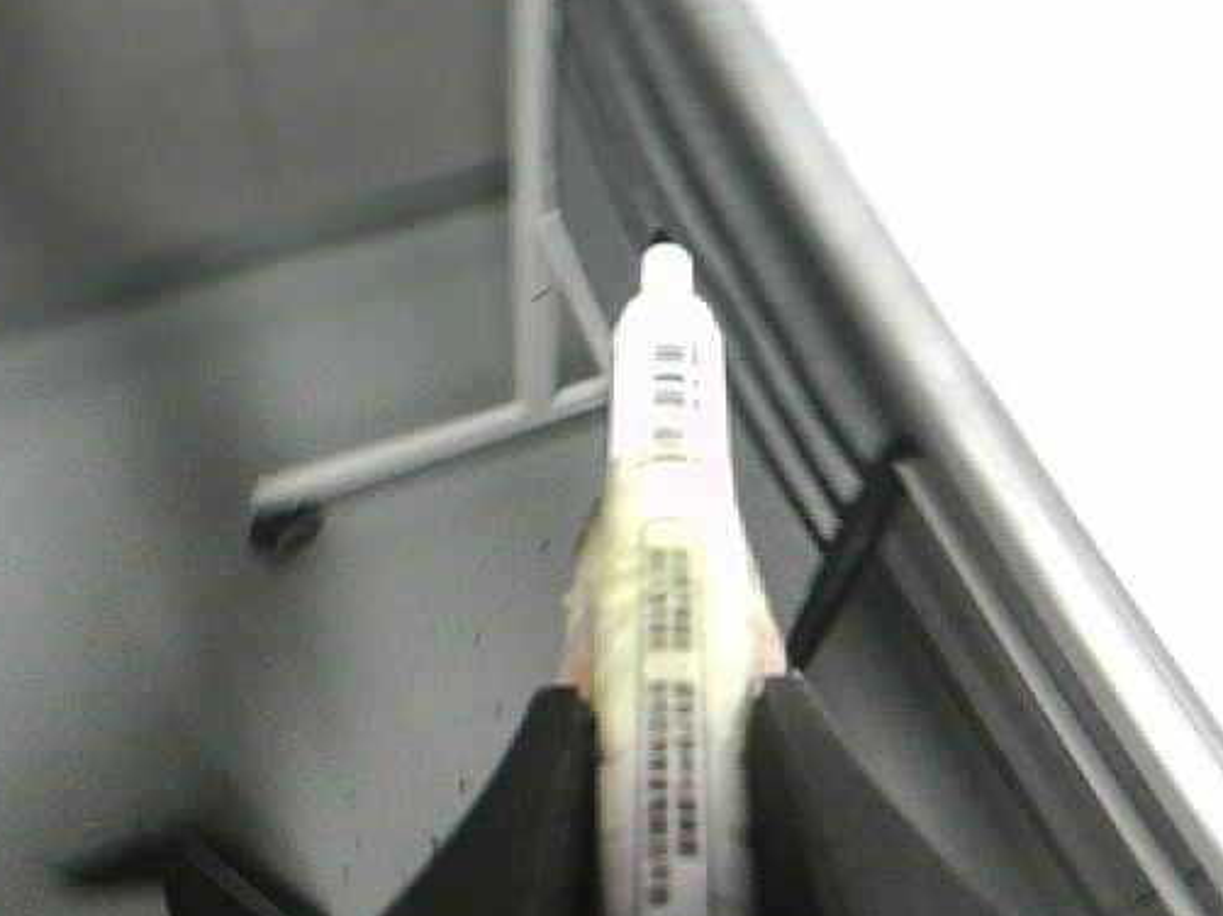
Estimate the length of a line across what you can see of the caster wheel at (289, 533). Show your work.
True span ≈ 7.0 cm
Edge pixels: (249, 541), (321, 528)
Apparent span = √((321 - 249)² + (541 - 528)²) = 73 px
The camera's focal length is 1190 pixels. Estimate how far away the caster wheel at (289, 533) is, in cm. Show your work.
Distance from the camera = focal length · true span / apparent span = 1190 · 7.0 / 73 = 114.1 cm
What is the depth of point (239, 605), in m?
1.160
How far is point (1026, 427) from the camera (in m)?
0.352
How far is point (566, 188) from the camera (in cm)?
82.1
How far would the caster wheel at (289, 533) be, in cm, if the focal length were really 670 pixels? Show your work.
Distance from the camera = focal length · true span / apparent span = 670 · 7.0 / 73 = 64.2 cm
